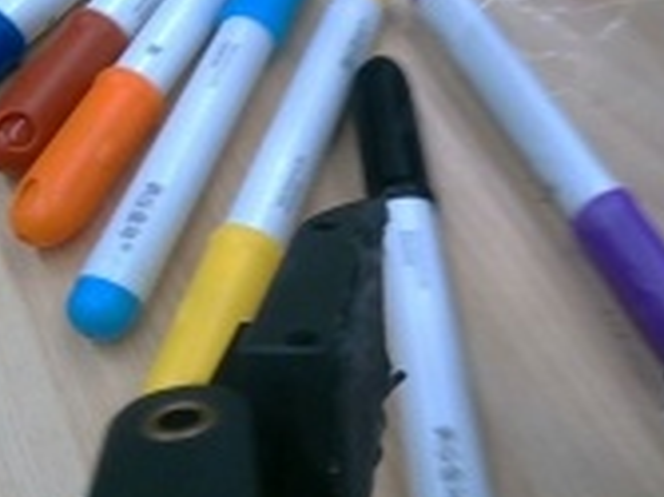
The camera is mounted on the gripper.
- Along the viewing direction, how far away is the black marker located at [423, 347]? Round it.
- 0.18 metres
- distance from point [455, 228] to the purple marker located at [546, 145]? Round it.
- 0.03 metres
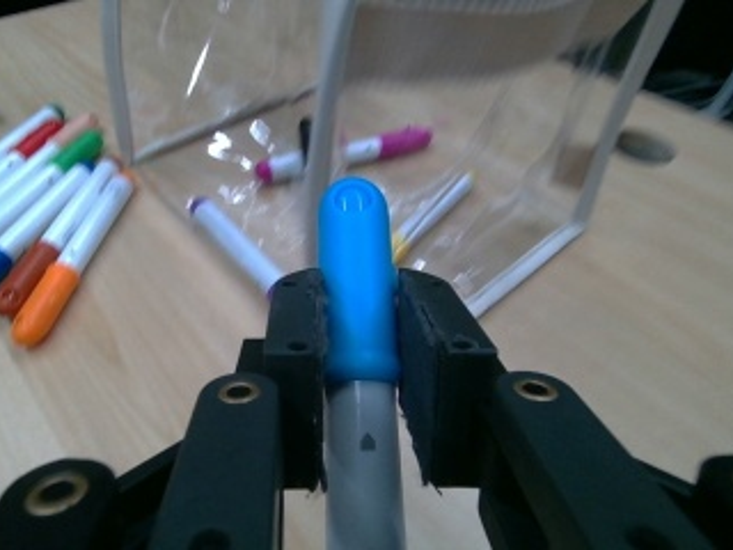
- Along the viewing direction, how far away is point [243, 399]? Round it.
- 0.07 metres
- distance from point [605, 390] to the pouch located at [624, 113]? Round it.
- 0.15 metres
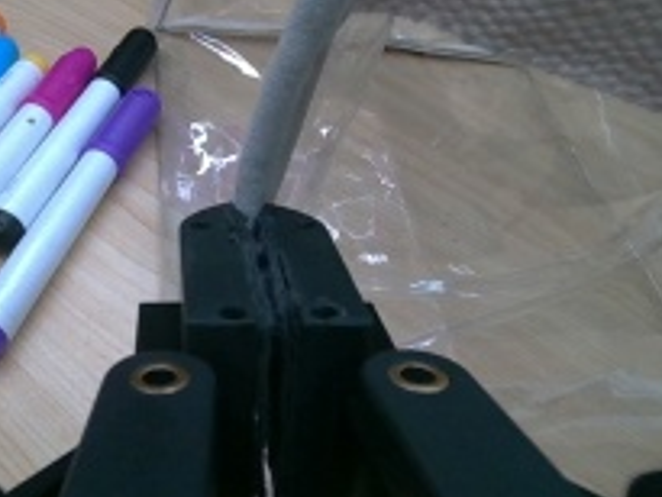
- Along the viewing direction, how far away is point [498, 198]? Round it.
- 0.32 metres
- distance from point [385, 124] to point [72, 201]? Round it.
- 0.15 metres
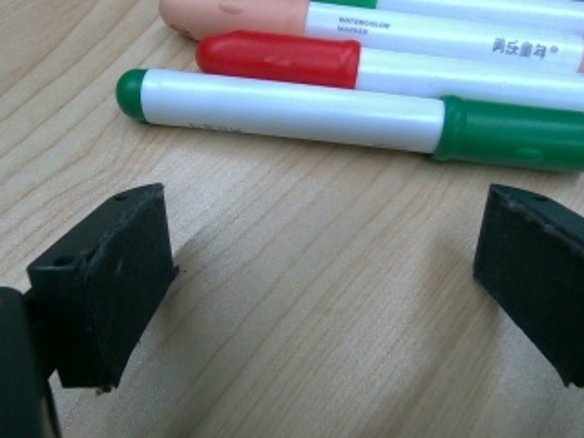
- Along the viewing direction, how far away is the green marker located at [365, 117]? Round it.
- 0.10 metres
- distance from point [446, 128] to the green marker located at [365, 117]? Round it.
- 0.02 metres
